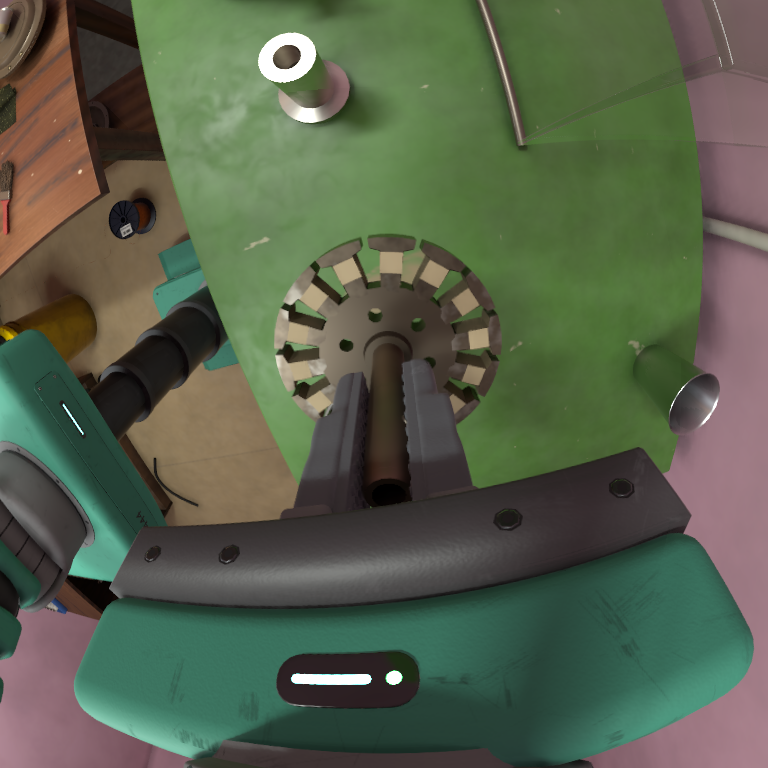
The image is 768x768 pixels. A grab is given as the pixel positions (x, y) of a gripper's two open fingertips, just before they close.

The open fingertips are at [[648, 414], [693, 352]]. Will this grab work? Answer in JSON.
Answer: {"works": true}

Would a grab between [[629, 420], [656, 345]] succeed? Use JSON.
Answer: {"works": false, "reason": "misses"}

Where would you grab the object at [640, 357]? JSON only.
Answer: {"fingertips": [[644, 412], [691, 348]]}

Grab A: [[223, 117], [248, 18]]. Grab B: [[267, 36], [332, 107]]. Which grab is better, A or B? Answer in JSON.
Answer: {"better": "B", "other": "misses"}

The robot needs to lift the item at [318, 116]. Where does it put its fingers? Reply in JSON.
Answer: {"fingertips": [[268, 100], [337, 53]]}

